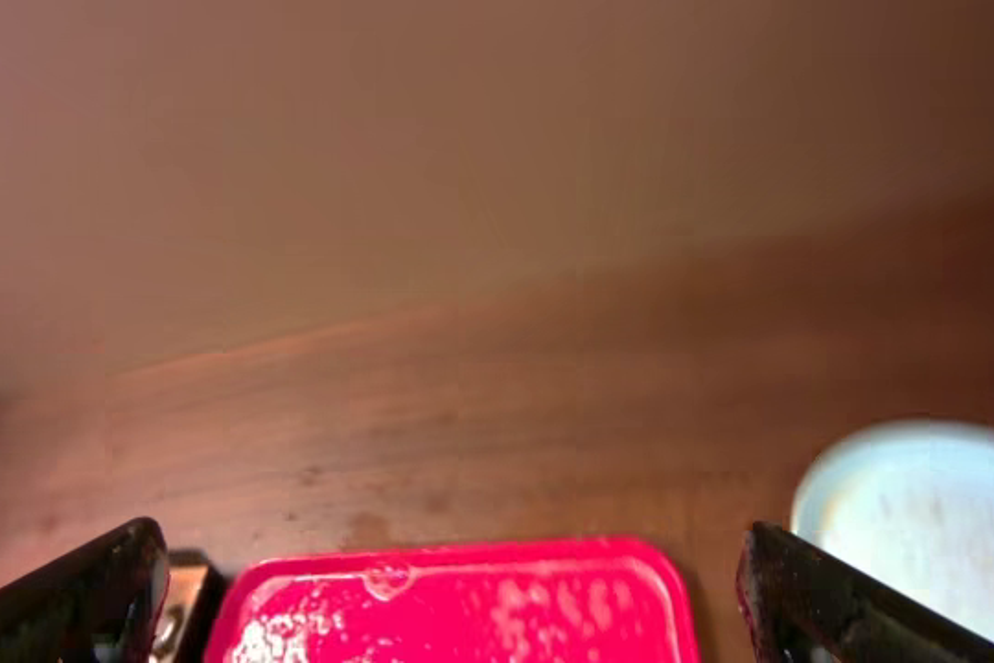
Q: How far would the fingers have to move in a straight line to touch the sudsy red tray at (566, 601)? Answer in mm. A rough figure will do. Return JSON.
A: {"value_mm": 418}
